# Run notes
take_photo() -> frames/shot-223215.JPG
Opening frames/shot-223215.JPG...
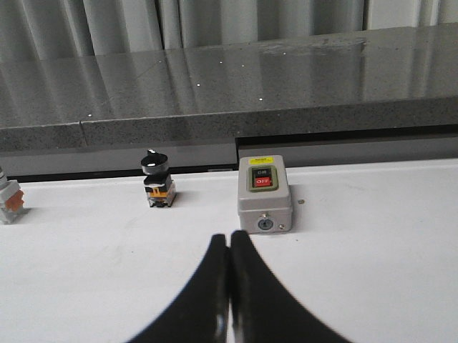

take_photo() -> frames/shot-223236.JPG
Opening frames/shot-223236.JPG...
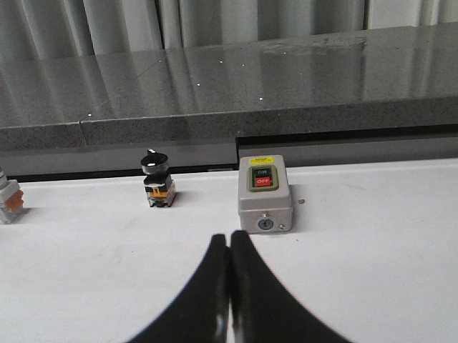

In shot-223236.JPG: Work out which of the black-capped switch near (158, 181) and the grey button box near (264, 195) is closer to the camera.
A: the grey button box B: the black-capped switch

A

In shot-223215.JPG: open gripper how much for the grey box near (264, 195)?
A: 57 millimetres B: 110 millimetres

A

